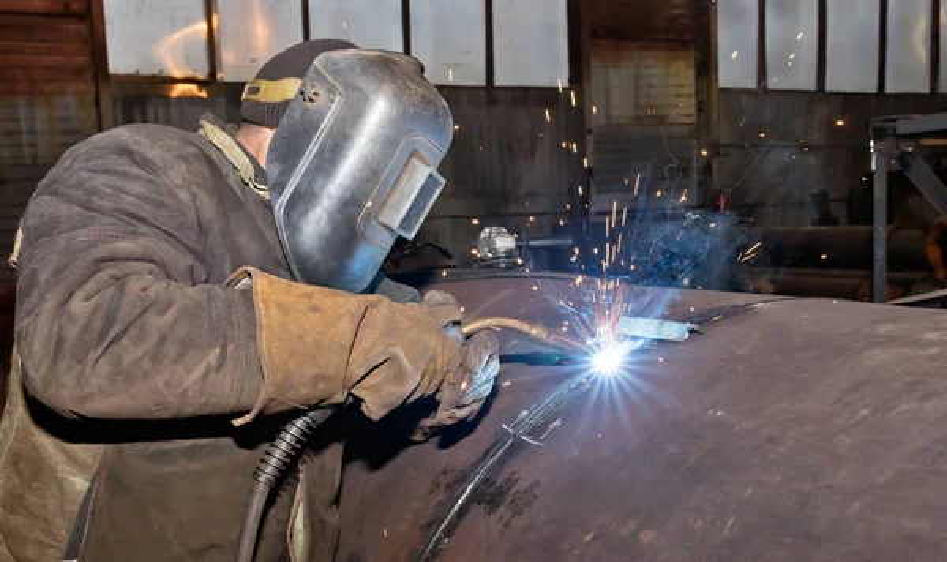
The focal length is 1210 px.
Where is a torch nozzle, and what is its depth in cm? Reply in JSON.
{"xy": [529, 332], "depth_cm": 164.8}
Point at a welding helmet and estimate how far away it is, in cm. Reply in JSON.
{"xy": [355, 163], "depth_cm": 159.1}
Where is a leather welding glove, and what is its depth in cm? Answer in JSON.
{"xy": [344, 348], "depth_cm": 143.4}
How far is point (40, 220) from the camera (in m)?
1.474
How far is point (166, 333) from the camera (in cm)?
139.9
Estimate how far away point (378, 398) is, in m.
1.468
